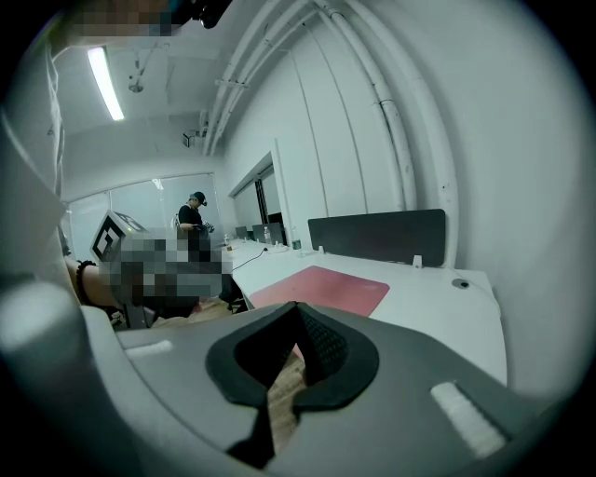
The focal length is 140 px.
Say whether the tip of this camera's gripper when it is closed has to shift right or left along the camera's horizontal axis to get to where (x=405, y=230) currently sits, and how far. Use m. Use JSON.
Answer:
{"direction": "right", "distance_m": 0.471}

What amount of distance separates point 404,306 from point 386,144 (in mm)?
662

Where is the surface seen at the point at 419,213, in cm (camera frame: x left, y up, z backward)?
(-48.8, 8.7, -46.3)

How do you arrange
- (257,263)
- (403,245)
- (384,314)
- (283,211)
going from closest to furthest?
(384,314) → (403,245) → (257,263) → (283,211)

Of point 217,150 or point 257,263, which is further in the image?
point 217,150

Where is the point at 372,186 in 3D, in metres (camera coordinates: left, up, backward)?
(-0.410, 0.271, -0.713)

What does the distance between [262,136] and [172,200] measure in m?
2.356

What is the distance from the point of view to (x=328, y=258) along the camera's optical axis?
0.871 m

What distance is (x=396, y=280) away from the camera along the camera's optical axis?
474 mm

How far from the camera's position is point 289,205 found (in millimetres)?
1312

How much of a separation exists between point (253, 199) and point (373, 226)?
6.622ft

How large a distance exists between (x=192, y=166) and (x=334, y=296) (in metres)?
3.567

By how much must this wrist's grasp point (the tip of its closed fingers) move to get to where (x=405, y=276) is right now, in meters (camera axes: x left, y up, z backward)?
(-0.443, -0.114, -0.375)

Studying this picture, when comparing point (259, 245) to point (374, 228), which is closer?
point (374, 228)

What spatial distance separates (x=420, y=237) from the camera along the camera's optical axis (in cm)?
48.1

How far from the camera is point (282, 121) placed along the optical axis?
110.6 cm

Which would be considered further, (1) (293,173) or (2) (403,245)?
(1) (293,173)

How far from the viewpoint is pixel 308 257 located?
0.958 metres

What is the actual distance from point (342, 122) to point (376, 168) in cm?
37.6

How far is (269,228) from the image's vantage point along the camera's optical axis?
1.462 meters

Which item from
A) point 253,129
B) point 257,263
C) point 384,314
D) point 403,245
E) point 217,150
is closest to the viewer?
point 384,314

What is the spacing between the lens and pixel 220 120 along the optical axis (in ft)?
5.661

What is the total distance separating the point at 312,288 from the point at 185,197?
3.215 metres

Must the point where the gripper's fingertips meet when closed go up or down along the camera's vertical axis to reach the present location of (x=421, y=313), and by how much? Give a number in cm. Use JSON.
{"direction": "down", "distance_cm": 16.6}

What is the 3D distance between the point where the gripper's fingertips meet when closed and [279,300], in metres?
0.467

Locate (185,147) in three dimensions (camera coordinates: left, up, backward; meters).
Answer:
(2.471, 1.923, -2.301)

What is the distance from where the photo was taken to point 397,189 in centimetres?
54.2
